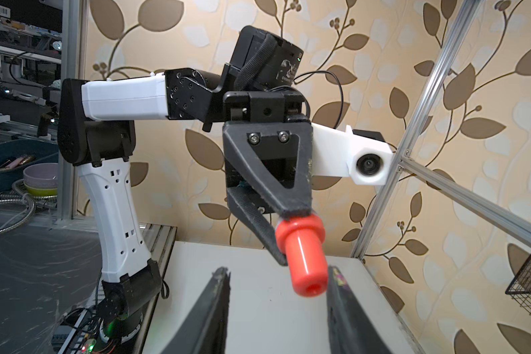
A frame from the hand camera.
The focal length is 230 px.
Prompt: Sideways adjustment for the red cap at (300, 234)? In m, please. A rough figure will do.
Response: 0.01 right

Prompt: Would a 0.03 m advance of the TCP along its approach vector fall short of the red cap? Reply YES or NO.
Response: NO

